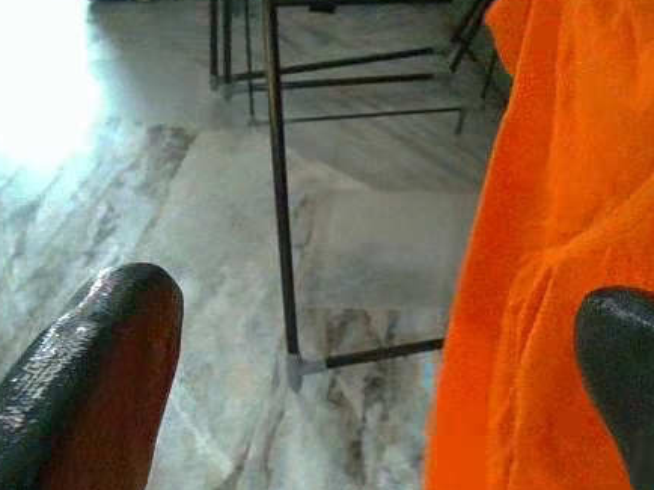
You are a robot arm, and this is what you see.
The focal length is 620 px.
From this vantage point, how far off is the spot at pixel (41,388)? [cm]
6.4 centimeters.
From this vantage point, how far off is the spot at pixel (29,207)? [cm]
111.5 centimeters.
From this vantage point, how far off is the spot at pixel (56,391)? [cm]
6.4 centimeters.
From this vantage point, how far off is the spot at pixel (109,291)? [cm]
8.3 centimeters.
From this vantage point, how far off is the spot at pixel (537,33)? [cm]
35.7 centimeters.
